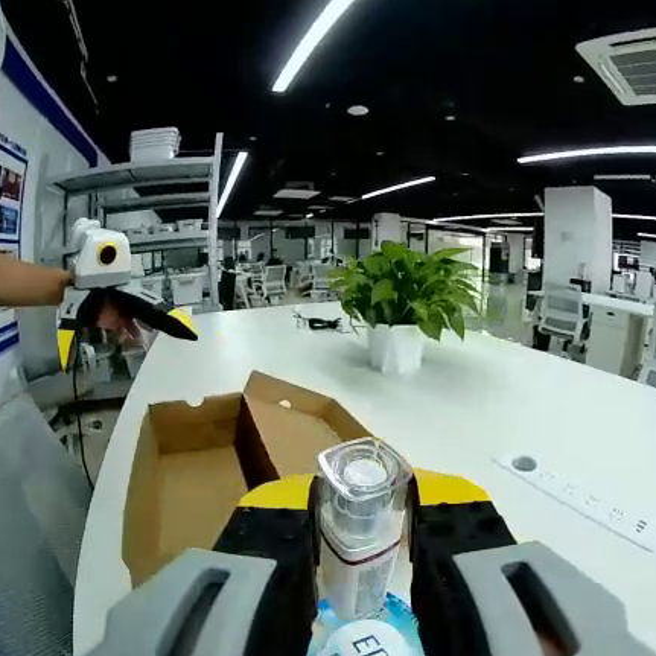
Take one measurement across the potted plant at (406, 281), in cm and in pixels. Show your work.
Physical size ≈ 25.1 cm
Edge pixels: (386, 242), (436, 340)
Apparent size = sqrt((436 - 386)^2 + (340 - 242)^2) = 110 px
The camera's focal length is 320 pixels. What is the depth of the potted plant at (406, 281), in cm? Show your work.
Depth = focal length * physical size / apparent size = 320 * 25.1 / 110 = 73.0 cm
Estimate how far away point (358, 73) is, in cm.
221.3
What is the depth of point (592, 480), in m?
0.342
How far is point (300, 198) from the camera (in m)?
5.761
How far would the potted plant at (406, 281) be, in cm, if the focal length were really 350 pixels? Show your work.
Depth = focal length * physical size / apparent size = 350 * 25.1 / 110 = 79.9 cm
